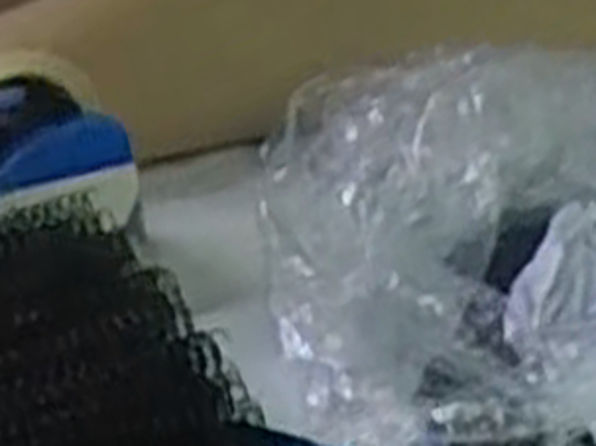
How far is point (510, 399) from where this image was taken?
20.16 inches

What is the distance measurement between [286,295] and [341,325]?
0.022 m

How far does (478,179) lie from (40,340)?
0.179 metres

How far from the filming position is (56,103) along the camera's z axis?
2.274 feet

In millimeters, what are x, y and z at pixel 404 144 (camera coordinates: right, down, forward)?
(40, -30, 596)

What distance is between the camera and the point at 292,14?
0.925 meters

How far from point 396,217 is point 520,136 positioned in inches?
3.15

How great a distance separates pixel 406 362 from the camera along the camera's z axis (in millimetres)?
557

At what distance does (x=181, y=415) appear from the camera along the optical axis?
0.565 metres

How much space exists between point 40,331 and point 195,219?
9.03 inches

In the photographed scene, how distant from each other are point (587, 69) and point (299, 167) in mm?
134

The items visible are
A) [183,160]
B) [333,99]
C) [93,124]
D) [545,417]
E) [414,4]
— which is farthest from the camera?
[414,4]

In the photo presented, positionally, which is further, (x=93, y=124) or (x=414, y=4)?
(x=414, y=4)

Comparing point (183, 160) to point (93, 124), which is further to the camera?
point (183, 160)

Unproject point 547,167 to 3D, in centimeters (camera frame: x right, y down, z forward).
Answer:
(10.5, -2.3, 65.9)

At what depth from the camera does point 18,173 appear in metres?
0.659

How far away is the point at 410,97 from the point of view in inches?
23.94

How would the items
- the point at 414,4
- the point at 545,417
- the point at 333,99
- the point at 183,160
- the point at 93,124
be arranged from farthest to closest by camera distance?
the point at 414,4 > the point at 183,160 > the point at 93,124 > the point at 333,99 > the point at 545,417

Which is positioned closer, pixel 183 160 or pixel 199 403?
pixel 199 403

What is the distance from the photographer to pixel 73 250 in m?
0.606

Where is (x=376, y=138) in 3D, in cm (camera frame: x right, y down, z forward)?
(3.1, -3.3, 60.9)

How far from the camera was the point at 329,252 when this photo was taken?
0.590 m

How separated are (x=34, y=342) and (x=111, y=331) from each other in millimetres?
34
